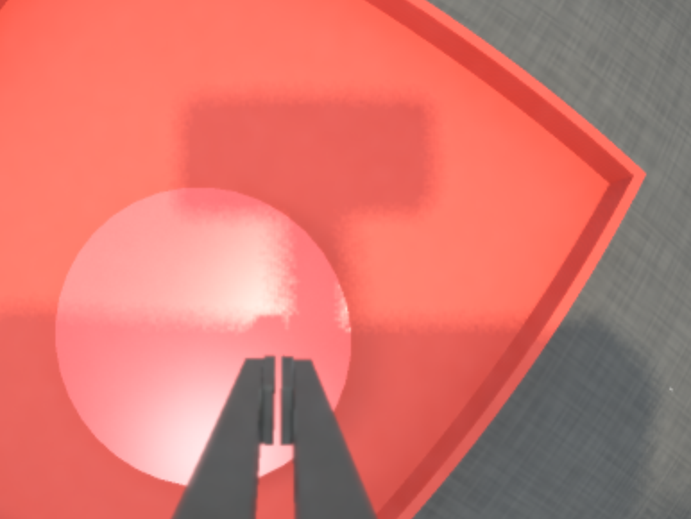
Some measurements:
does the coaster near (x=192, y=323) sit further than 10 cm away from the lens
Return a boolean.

true

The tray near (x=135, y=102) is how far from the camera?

The camera is 15.3 cm from the tray near (x=135, y=102).

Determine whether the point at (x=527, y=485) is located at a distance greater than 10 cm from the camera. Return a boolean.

true

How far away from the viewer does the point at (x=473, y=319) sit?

Close to 15.7 cm.

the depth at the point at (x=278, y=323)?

Looks like 14.9 cm.

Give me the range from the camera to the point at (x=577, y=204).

Maybe 16.0 cm.

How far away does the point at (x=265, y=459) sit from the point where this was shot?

14.8 cm or so.

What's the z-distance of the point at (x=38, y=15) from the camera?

Depth: 15.2 cm.

